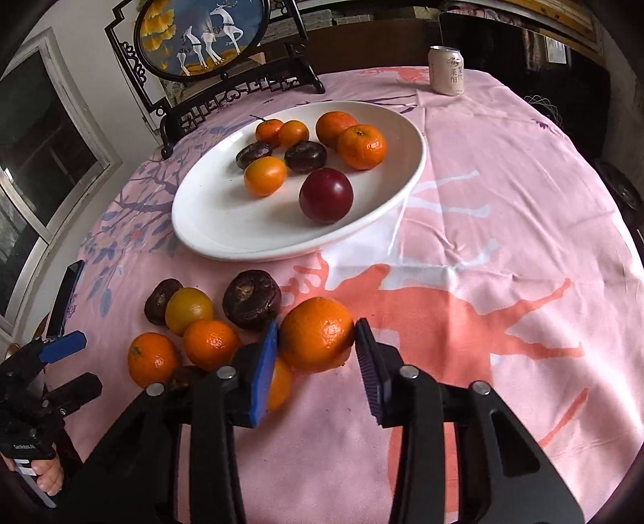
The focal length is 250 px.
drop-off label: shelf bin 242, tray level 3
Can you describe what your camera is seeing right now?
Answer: My gripper is reaching toward a pile of oranges and dark, wrinkled fruits on a table with a pink patterned cloth, beside a white plate holding more fruit, with a can and a decorative framed disc behind it.
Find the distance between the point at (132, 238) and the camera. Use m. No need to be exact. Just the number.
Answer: 0.28
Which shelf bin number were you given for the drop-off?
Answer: The shelf bin is number 242.
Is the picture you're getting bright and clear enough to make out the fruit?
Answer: Yes, the scene is well lit and the fruit looks clear.
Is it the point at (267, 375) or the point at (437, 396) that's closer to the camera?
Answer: point at (437, 396)
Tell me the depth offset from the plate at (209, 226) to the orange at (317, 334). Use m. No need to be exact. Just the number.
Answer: -0.11
